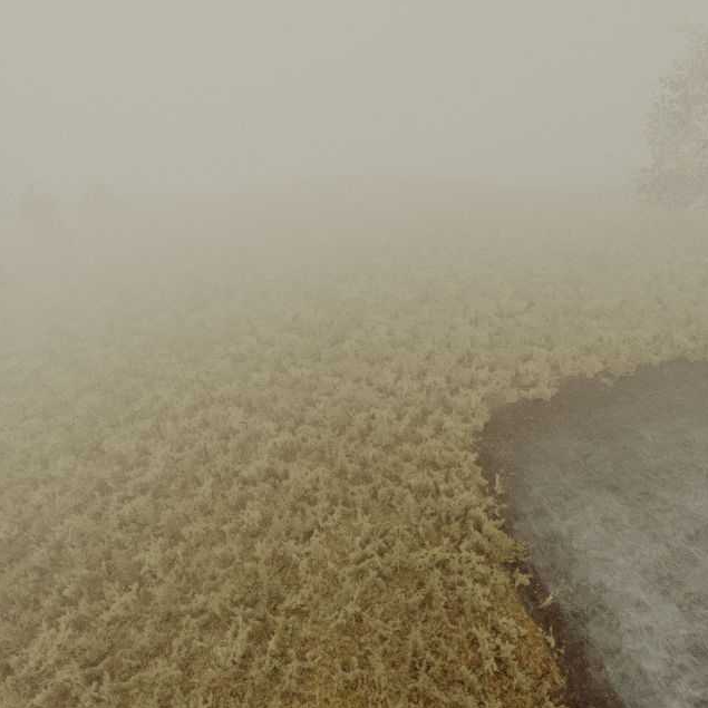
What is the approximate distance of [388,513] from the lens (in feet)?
22.3

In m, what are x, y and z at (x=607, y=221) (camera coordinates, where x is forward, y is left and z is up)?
(19.81, -14.07, 7.39)

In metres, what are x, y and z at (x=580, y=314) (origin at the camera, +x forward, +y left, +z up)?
(11.82, -7.50, 1.30)

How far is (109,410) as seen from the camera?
9080 millimetres

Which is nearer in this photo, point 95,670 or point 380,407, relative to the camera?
point 95,670

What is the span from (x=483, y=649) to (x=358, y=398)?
519cm

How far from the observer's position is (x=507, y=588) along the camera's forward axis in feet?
18.4

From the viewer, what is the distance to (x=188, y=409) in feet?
31.2

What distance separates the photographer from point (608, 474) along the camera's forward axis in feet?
23.7

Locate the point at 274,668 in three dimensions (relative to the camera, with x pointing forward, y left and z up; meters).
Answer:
(5.00, 1.11, -4.39)

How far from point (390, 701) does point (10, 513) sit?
749 centimetres

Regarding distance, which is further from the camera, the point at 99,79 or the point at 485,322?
the point at 99,79

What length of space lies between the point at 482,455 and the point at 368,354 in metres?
4.36

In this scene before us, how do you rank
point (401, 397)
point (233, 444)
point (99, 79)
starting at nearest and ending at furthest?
point (233, 444)
point (401, 397)
point (99, 79)

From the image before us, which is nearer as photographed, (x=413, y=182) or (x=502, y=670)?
(x=502, y=670)

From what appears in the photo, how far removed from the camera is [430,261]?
639 inches

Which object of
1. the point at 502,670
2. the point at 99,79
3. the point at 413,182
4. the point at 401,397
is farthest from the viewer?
the point at 99,79

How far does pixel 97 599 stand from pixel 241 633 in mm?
2653

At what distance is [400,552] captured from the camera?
5.87 m

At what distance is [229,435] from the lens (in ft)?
28.3

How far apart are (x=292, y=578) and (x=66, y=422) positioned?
7.63 metres
